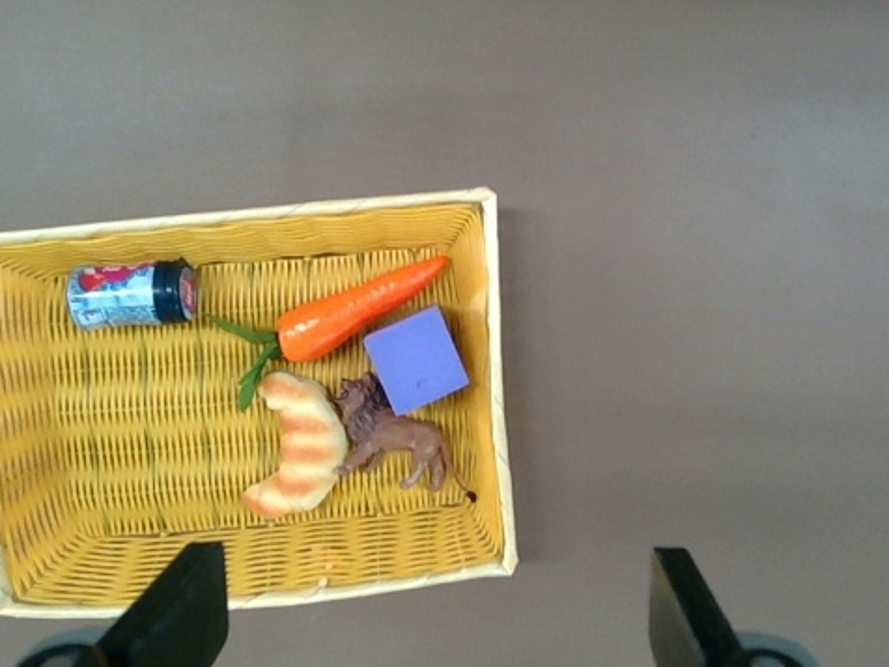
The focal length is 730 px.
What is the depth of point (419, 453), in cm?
56.6
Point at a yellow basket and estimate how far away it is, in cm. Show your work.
Location: (118, 451)
Endpoints: (216, 214), (255, 606)
Size in the image = √((255 - 216)² + (606 - 214)²) = 394 px
Real size ≈ 28.9 cm
Depth = focal length · real size / size in the image = 730 · 28.9 / 394 = 53.5 cm
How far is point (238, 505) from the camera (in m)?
0.585
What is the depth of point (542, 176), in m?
0.588
